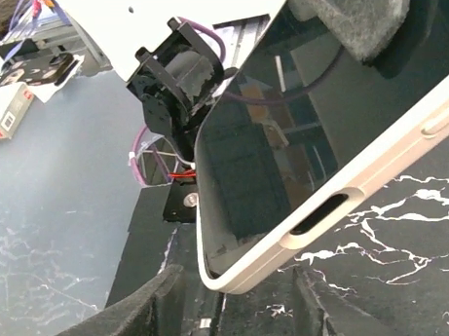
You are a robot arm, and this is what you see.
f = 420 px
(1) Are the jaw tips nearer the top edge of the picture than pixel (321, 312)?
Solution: yes
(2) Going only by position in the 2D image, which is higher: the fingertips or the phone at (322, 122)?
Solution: the phone at (322, 122)
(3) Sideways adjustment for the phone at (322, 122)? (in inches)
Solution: 0.9 inches to the right
